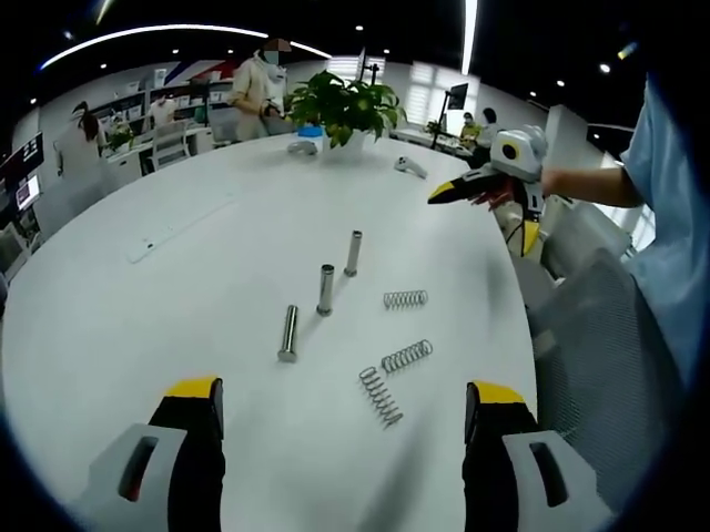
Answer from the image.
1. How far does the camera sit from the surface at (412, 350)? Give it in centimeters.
21.6 centimeters
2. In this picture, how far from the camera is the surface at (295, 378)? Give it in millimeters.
182 millimeters
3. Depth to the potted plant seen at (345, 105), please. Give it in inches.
22.5 inches
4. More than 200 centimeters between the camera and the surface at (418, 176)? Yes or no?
No
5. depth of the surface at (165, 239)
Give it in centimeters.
30.3 centimeters
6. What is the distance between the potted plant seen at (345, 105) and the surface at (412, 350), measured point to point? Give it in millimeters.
689 millimeters
